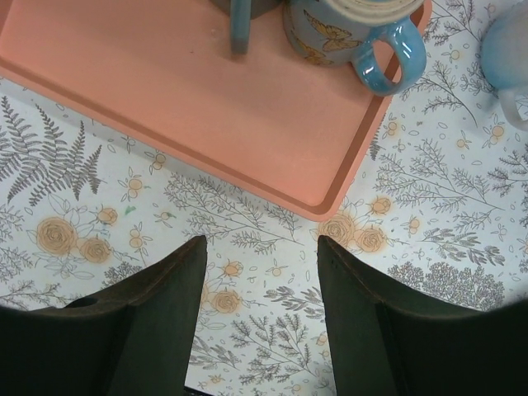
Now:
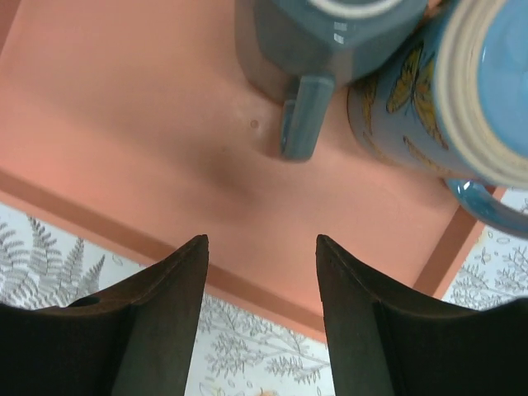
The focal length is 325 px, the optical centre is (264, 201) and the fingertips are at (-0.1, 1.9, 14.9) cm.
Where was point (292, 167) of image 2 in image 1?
[244, 67]
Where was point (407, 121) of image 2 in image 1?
out of view
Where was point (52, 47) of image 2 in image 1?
out of view
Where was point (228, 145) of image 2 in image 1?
[194, 49]
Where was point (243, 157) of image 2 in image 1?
[206, 59]
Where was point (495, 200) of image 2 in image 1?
[387, 79]
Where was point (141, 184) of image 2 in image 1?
[129, 80]
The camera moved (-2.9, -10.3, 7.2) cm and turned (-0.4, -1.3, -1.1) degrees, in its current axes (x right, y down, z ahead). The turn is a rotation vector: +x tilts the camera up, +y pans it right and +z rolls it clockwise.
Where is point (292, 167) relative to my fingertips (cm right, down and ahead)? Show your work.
Match in image 1: (244, 67)
Lens distortion: small
With the camera's turn undone = (244, 67) rotated by (0.4, 1.3, 1.1) degrees = (254, 64)
Disparity in y = 64 - 167 = -103 px
Pixels from centre = 64 - 201 = -137 px
Depth = (focal length × move down - pixels from centre × move ahead) / disparity = (325 × (-10.3) - (-137) × 7.2) / (-103) = (-3347.5 - (-986.4)) / (-103) = -2361.1 / (-103) = 22.9 cm
Right of the camera = (x - centre x) × depth / focal length = (292 - 264) × 22.9 / 325 = 2.0 cm
Down from the camera = (y - centre y) × depth / focal length = (167 - 201) × 22.9 / 325 = -2.4 cm
Offset = (right, down, depth) - fingertips = (2.0, -2.4, 22.9) - (-0.1, 1.9, 14.9) = (2.1, -4.3, 8.0) cm
Between the fingers? no
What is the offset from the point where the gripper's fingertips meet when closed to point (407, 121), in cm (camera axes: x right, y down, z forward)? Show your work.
Match in image 1: out of view, so can't triangulate
Depth by eye ≈ 13.7 cm
Right of the camera = (x - centre x) × depth / focal length = (407 - 264) × 13.7 / 325 = 6.0 cm
Down from the camera = (y - centre y) × depth / focal length = (121 - 201) × 13.7 / 325 = -3.4 cm
Offset = (right, down, depth) - fingertips = (6.0, -3.4, 13.7) - (-0.1, 1.9, 14.9) = (6.1, -5.3, -1.2) cm
Between the fingers? no
